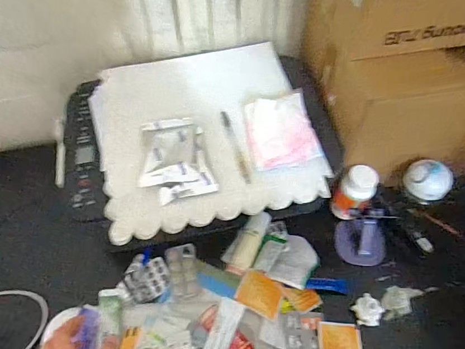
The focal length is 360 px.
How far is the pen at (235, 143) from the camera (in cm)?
55.6
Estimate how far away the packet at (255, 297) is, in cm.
53.0
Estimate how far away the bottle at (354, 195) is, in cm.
59.6
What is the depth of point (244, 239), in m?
0.576
